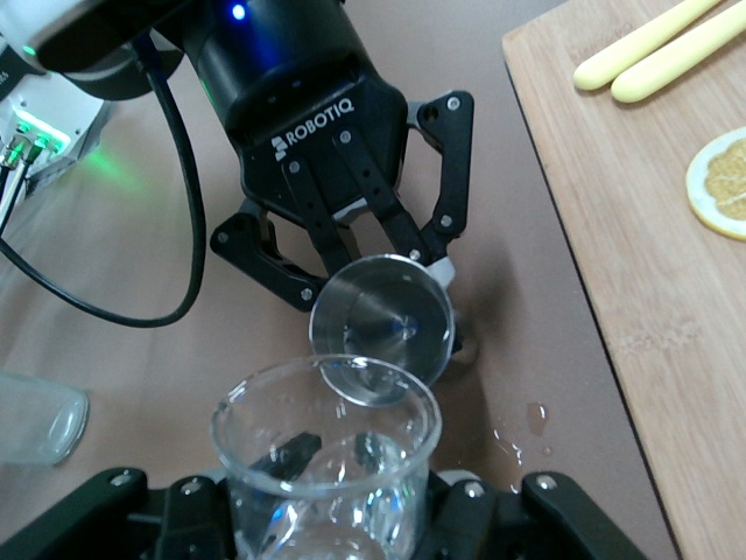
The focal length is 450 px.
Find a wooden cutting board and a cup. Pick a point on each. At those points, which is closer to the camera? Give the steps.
Wooden cutting board: at (664, 279), depth ≈ 19.8 cm
Cup: at (328, 469), depth ≈ 12.8 cm
Comparison: 12.8 < 19.8
Closer to the camera: cup
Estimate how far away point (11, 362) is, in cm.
55.5
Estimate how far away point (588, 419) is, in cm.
20.6
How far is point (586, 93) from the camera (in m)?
0.259
